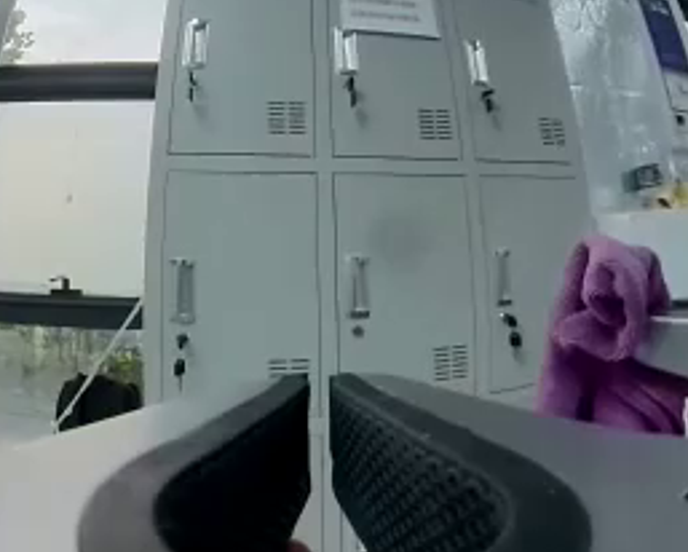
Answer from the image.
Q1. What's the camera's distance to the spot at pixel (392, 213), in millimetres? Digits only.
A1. 719

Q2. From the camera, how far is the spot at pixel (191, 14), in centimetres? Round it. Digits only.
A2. 62

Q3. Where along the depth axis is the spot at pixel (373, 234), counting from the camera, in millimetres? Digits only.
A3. 711

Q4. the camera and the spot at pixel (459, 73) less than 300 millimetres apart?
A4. no

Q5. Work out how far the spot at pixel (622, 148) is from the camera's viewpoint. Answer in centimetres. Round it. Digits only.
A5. 92

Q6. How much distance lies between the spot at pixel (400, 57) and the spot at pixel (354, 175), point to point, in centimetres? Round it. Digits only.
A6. 27

